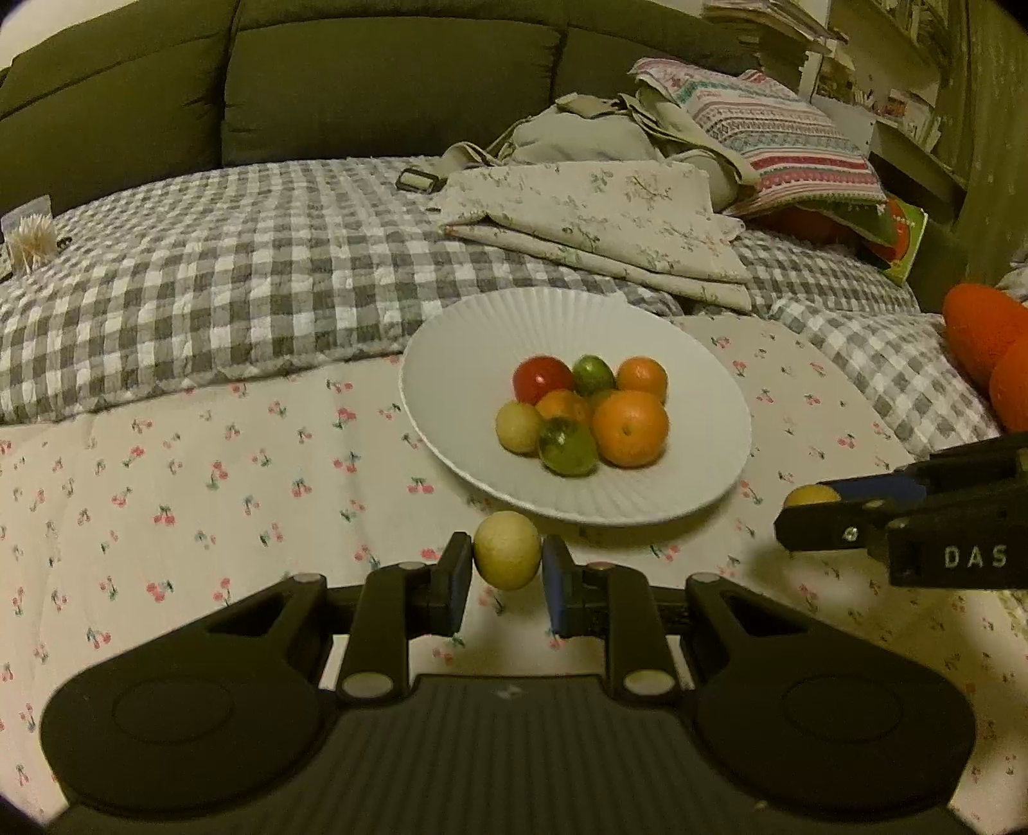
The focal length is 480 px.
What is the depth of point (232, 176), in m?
0.531
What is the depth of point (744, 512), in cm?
25.9
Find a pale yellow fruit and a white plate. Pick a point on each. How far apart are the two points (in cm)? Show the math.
Pale yellow fruit: pixel (506, 551), depth ≈ 14.5 cm
White plate: pixel (450, 360), depth ≈ 29.0 cm
Gap in the image plane ≈ 8.8 cm
Depth gap = 29.0 - 14.5 = 14.5 cm
Distance = √(gap in the image plane² + depth gap²) = √(8.8² + 14.5²) = 17.0 cm
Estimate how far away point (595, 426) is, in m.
0.252
